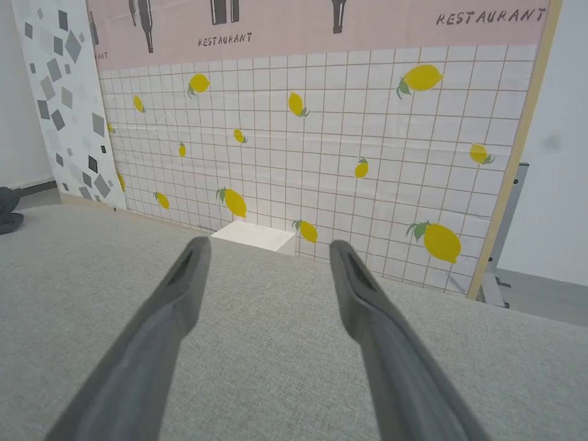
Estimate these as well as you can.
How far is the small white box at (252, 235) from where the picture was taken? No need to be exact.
It's roughly 90 cm from the lens.
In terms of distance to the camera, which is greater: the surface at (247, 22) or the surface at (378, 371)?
It would be the surface at (247, 22).
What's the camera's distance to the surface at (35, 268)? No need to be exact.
Somewhere near 29 cm.
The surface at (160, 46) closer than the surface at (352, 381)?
nope
